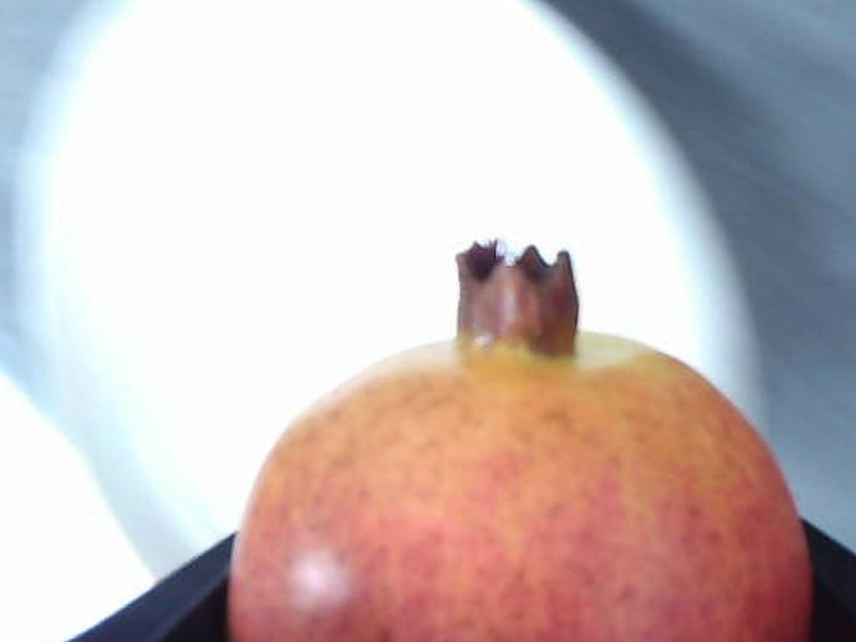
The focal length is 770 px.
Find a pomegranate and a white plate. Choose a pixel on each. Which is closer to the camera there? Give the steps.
Pomegranate: at (524, 546), depth ≈ 6.8 cm
White plate: at (280, 126), depth ≈ 20.9 cm
Compare the depths: 6.8 < 20.9
Answer: pomegranate
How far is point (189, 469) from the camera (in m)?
0.24
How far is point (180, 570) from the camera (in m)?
0.09
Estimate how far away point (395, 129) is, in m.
0.20
